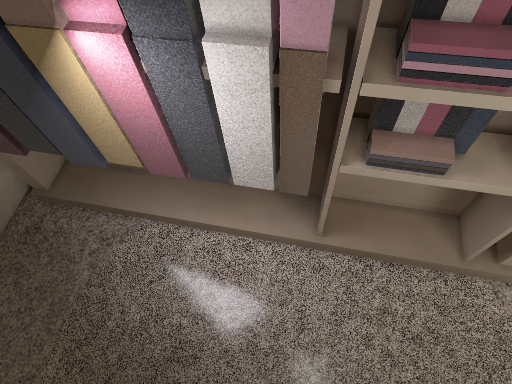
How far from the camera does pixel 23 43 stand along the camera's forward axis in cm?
132.7

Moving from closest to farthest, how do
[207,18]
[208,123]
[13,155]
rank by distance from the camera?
[207,18], [208,123], [13,155]

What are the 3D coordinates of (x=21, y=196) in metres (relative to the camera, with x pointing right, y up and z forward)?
(-1.873, -0.036, 2.794)

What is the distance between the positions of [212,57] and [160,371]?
1864 millimetres

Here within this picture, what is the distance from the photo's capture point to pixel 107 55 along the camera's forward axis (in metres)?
1.26

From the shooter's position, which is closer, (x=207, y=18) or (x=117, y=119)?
(x=207, y=18)

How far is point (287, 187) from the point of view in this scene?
1849mm

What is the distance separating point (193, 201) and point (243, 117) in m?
1.28

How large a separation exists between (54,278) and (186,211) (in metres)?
1.03

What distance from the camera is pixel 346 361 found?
2.09 m

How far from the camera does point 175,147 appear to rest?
1747 mm

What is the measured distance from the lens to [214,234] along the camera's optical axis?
100.31 inches

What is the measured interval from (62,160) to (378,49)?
2.52 metres

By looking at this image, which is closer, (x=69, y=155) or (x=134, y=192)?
(x=69, y=155)

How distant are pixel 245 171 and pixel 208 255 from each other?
3.098 feet

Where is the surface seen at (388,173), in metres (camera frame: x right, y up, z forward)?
(0.602, 0.084, 1.591)

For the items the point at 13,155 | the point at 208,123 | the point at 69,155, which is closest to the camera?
the point at 208,123

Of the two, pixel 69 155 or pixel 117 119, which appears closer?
pixel 117 119

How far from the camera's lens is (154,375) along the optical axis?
2.12 m

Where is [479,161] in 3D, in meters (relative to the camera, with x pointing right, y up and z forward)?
(1.008, 0.138, 1.578)

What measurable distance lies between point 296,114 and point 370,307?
147.5cm

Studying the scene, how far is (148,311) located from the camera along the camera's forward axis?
230.6 centimetres

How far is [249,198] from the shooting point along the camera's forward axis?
2.54 m
